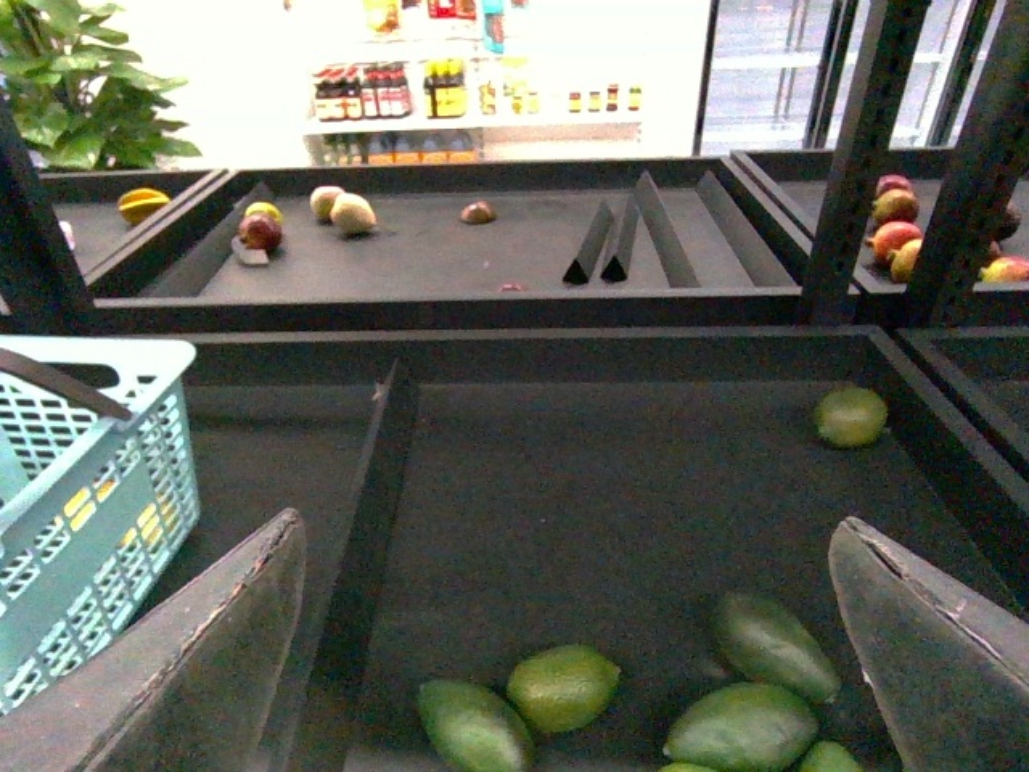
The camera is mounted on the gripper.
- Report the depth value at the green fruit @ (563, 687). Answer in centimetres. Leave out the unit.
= 45
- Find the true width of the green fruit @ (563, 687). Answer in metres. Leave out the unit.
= 0.07
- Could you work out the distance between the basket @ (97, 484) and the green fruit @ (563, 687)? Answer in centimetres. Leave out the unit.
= 37
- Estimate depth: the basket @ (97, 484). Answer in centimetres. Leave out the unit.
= 46
